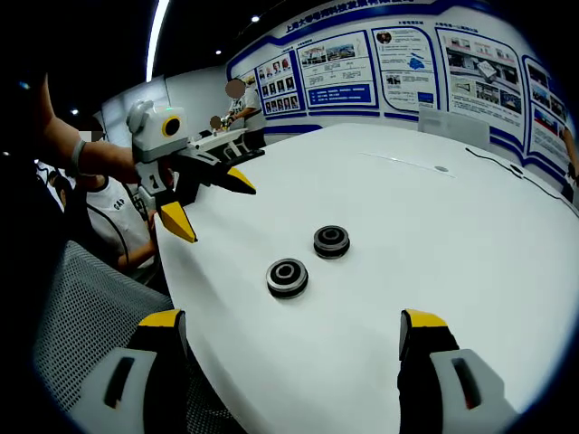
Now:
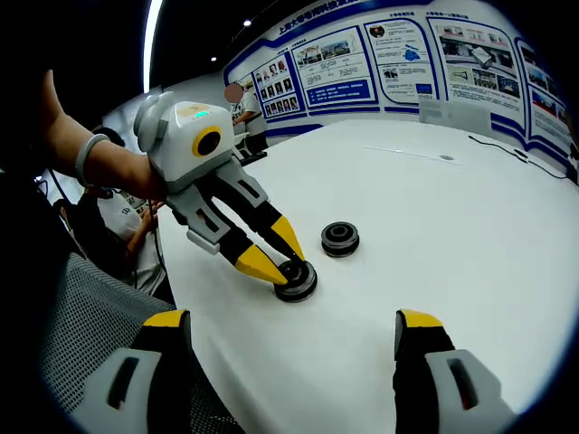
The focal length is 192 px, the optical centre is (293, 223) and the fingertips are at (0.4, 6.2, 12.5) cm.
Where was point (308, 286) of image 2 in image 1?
[299, 284]
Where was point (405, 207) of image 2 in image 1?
[396, 214]
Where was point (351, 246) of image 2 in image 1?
[342, 249]
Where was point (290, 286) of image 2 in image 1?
[282, 283]
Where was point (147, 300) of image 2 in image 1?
[144, 294]
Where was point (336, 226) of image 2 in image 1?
[329, 229]
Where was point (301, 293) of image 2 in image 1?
[293, 290]
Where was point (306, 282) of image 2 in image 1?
[298, 281]
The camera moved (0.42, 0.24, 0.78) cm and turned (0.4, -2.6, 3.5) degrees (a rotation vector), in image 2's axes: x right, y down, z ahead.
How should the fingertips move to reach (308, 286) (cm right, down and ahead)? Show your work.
In image 1: (299, 284)
Lens distortion: small
Without the rotation = (299, 284) rotated by (-0.4, 2.6, -3.5) degrees = (312, 285)
Parallax in x = 312 - 308 = 4 px, too small to triangulate
Estimated depth ≈ 16.4 cm
Right of the camera ≈ 1.3 cm
Down from the camera ≈ 5.6 cm
From the fingertips = (right, down, depth) - fingertips = (1.3, 5.6, 16.4) - (0.4, 6.2, 12.5) = (0.9, -0.6, 3.9) cm
Between the fingers? no
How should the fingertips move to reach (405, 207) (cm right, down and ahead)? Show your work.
In image 1: (396, 214)
Lens distortion: too large to triangulate
Estimated depth ≈ 24.1 cm
Right of the camera ≈ 16.2 cm
Down from the camera ≈ -2.3 cm
From the fingertips = (right, down, depth) - fingertips = (16.2, -2.3, 24.1) - (0.4, 6.2, 12.5) = (15.8, -8.5, 11.6) cm
Between the fingers? no
